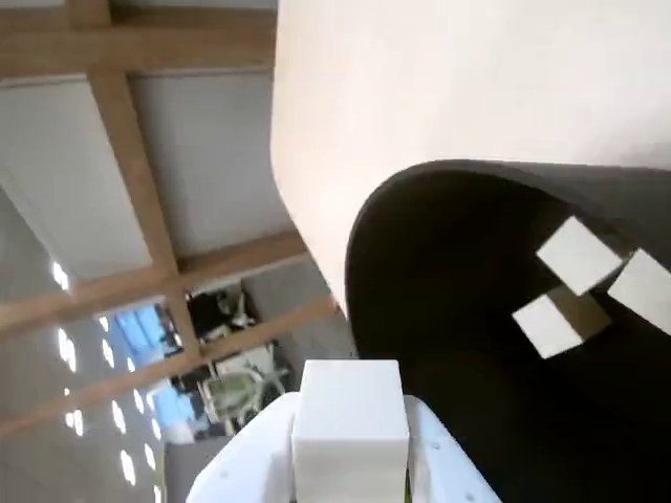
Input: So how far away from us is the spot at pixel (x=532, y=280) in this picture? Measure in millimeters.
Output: 240 mm
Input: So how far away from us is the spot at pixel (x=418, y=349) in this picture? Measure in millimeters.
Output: 232 mm
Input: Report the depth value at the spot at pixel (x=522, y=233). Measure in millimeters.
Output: 229 mm
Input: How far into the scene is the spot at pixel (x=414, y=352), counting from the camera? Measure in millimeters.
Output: 231 mm
